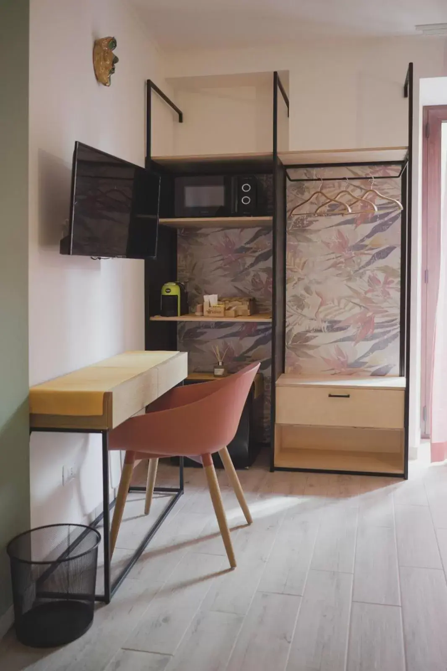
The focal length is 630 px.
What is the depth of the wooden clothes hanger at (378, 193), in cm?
370.1
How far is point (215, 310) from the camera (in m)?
3.93
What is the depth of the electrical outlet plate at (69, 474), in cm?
270.5
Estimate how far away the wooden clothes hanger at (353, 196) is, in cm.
374.2
